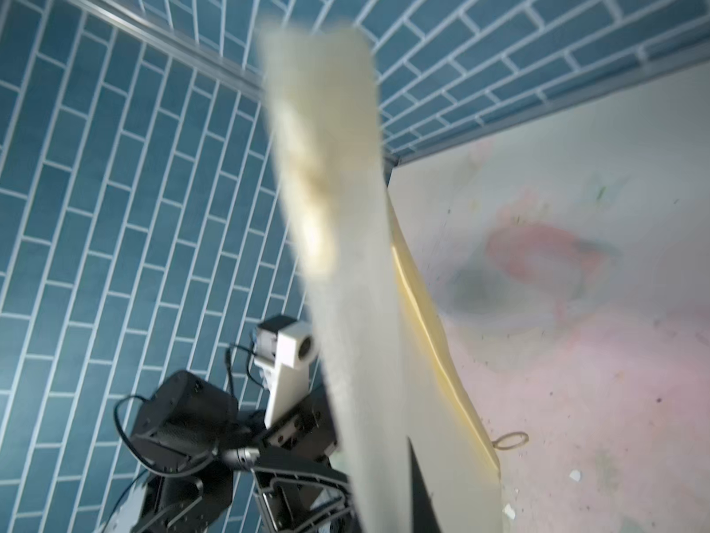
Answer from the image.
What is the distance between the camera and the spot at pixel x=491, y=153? Around 48.3 centimetres
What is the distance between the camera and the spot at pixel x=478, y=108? Around 50.1 centimetres
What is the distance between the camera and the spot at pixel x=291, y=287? Around 76.0 centimetres
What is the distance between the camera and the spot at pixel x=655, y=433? Around 23.1 centimetres
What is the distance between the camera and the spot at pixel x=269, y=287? Around 73.8 centimetres
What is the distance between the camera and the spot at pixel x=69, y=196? Around 58.1 centimetres
